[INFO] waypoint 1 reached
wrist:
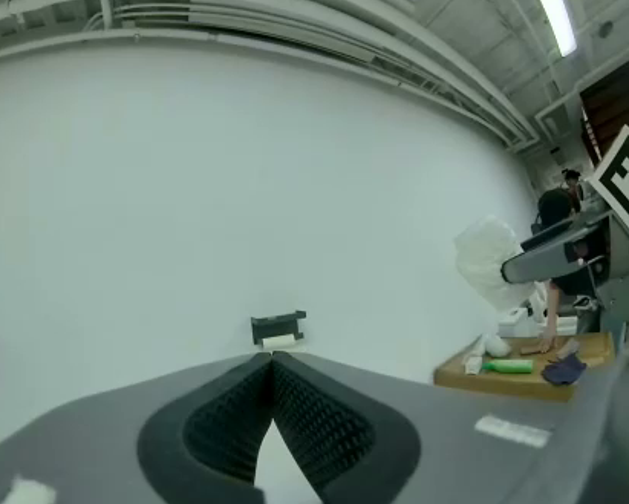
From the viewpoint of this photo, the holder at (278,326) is 0.74 m away.
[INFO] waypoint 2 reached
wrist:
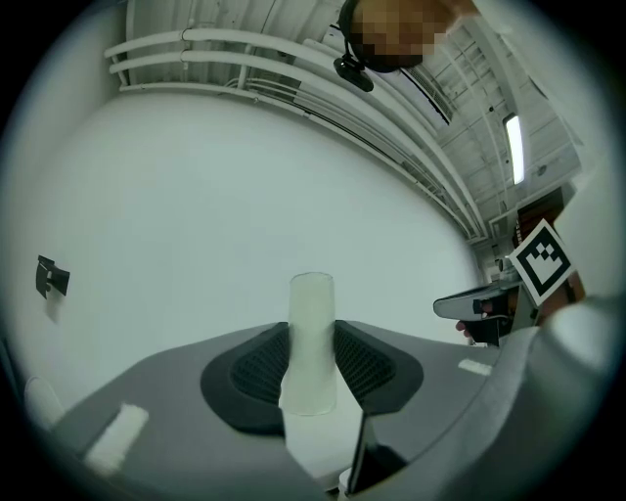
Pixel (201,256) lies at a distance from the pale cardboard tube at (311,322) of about 0.50 m.
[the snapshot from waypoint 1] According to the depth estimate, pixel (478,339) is 1.31 m from the camera.
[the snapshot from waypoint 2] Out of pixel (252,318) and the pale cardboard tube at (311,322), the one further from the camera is pixel (252,318).
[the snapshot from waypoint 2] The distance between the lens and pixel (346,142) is 1.12 m.
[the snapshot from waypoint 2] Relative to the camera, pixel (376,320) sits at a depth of 0.65 m.
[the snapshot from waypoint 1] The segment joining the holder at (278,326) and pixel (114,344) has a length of 0.52 m.
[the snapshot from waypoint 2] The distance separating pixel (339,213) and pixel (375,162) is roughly 0.87 m.
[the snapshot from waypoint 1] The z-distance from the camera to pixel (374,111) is 1.31 m.
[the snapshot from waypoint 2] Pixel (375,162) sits 1.20 m from the camera.
